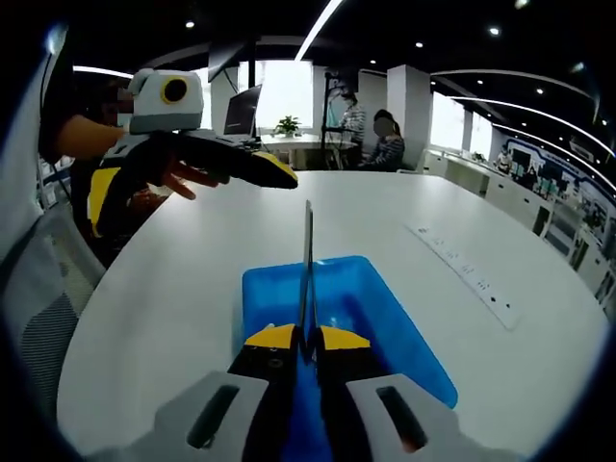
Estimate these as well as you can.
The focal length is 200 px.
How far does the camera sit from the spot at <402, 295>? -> approximately 222 millimeters
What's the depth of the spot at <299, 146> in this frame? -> approximately 2016 millimeters
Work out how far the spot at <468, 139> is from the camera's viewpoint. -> approximately 3962 millimeters
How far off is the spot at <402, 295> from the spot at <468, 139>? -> approximately 6426 millimeters
